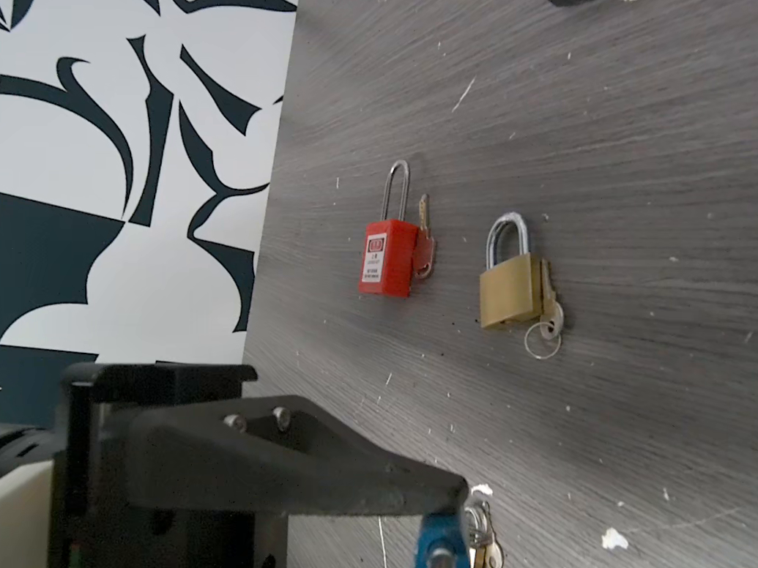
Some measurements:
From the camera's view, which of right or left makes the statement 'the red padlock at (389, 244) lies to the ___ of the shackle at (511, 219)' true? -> Left
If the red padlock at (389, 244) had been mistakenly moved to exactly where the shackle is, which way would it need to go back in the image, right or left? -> Left
